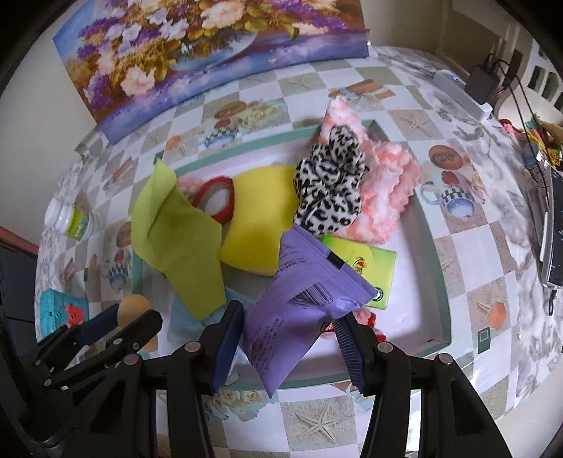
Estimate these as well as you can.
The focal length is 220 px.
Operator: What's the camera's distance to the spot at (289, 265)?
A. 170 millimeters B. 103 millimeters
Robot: B
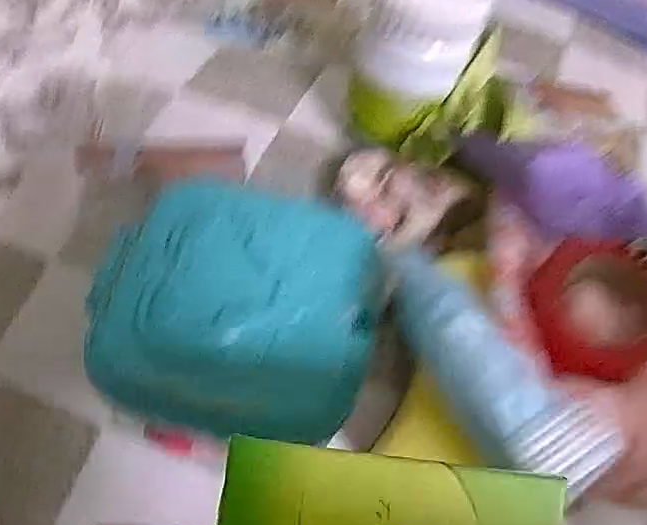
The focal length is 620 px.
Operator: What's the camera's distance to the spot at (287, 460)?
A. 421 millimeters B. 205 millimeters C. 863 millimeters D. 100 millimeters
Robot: D
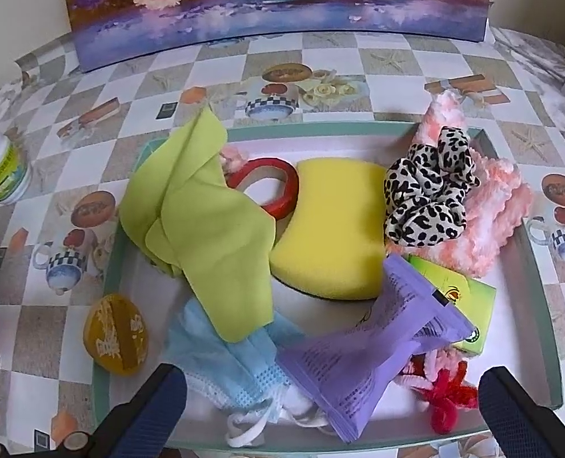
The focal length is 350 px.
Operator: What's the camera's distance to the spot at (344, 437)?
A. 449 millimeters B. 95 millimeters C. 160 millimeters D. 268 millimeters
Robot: C
